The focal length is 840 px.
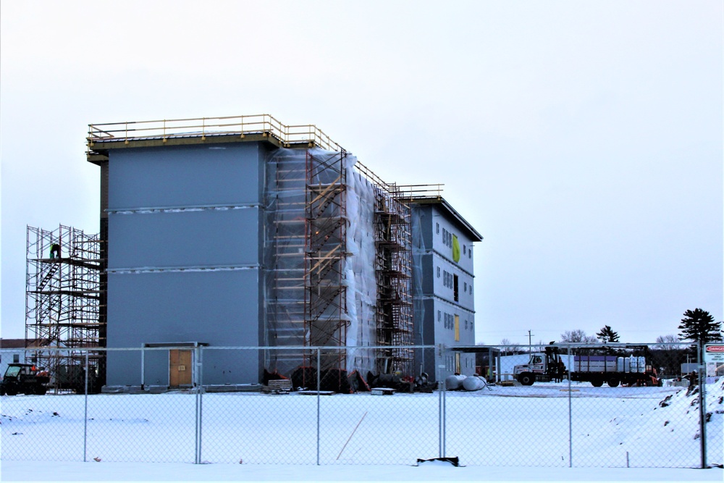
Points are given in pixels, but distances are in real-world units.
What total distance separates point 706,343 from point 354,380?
30329mm

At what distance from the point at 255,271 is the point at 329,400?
1530 cm

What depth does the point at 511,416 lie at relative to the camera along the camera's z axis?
26.9m

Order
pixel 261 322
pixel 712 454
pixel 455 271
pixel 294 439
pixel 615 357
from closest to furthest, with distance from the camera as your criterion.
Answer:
pixel 712 454
pixel 294 439
pixel 261 322
pixel 615 357
pixel 455 271

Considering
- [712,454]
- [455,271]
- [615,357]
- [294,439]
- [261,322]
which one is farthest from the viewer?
[455,271]

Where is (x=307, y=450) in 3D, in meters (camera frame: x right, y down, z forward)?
(-1.25, 4.76, 19.23)

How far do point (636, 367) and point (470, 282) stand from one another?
22987 millimetres

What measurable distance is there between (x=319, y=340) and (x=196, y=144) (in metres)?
12.3

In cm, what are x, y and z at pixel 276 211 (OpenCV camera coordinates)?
(-454, -158, 4500)

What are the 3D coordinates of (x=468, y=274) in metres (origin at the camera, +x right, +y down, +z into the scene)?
(9.88, 3.08, 78.00)

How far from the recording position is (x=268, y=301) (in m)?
44.5

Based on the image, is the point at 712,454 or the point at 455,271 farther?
the point at 455,271

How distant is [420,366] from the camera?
60.4m

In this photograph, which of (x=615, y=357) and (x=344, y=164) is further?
(x=615, y=357)

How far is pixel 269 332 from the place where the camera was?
4425 centimetres

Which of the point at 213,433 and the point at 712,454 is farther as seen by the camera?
the point at 213,433

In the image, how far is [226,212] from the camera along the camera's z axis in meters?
44.3

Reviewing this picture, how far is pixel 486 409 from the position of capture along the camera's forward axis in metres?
29.0

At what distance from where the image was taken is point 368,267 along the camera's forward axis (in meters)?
51.3

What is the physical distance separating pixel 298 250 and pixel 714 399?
2799 cm

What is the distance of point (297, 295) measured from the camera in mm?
44500

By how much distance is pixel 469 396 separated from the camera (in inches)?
1442

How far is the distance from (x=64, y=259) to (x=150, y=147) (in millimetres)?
12675
